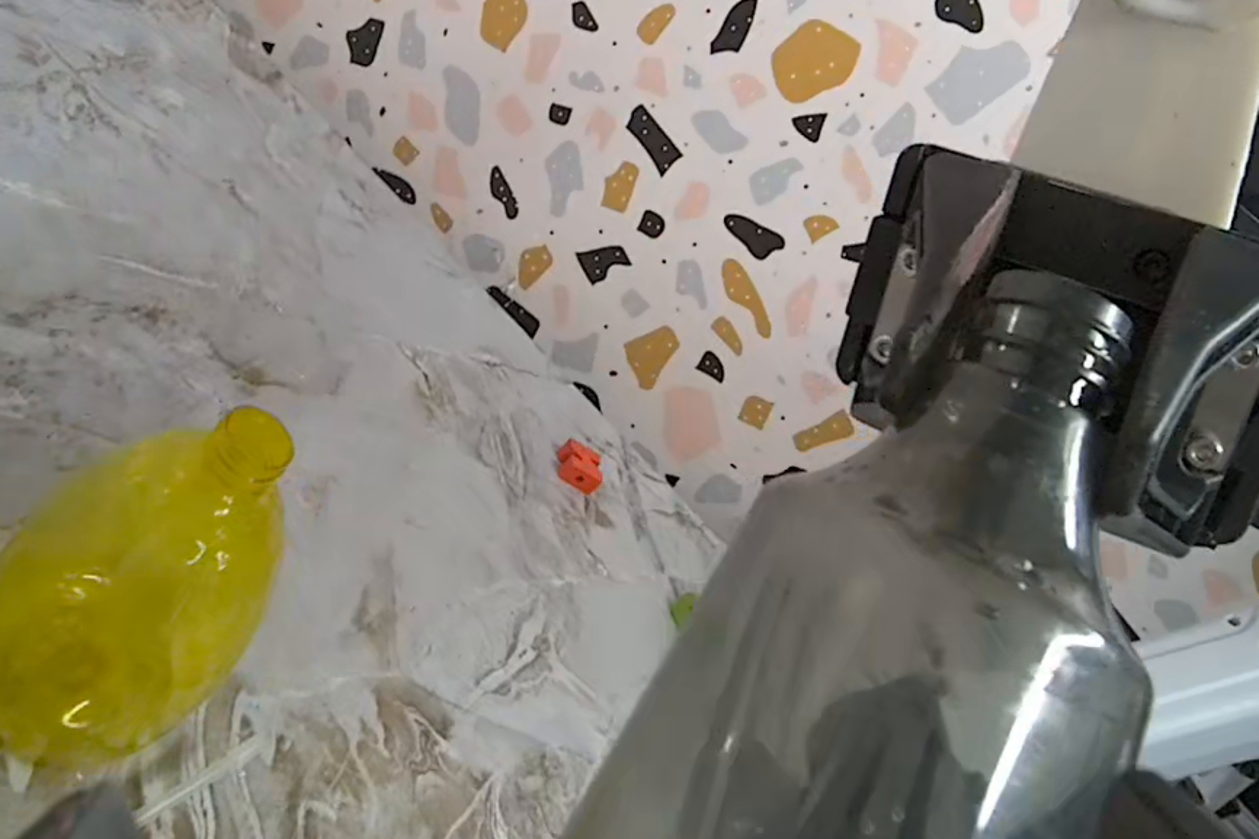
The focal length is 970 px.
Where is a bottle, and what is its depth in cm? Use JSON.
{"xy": [127, 588], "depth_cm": 33.1}
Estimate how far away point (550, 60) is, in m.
0.801
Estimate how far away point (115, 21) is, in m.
0.684
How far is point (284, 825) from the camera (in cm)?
38.6
